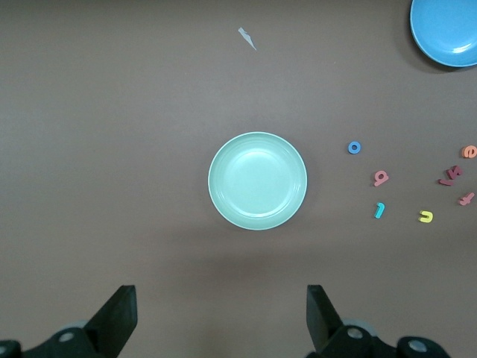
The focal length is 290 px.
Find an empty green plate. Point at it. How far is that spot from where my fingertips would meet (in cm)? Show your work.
Where the fingertips would meet: at (222, 291), depth ~ 16.4 cm
Empty green plate: at (257, 181), depth ~ 59.6 cm
Forward = object depth - fingertip depth = 59.6 - 16.4 = 43.2 cm
Right of the fingertips ~ 4.5 cm
Down from the fingertips ~ -6.4 cm
Straight-line distance = sqrt(forward**2 + right**2 + down**2) = sqrt(43.2**2 + 4.5**2 + (-6.4)**2) = 43.9 cm
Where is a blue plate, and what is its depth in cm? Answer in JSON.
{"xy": [447, 30], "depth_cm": 56.1}
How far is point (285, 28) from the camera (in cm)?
57.1
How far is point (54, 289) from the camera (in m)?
0.636
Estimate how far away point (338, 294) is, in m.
0.622
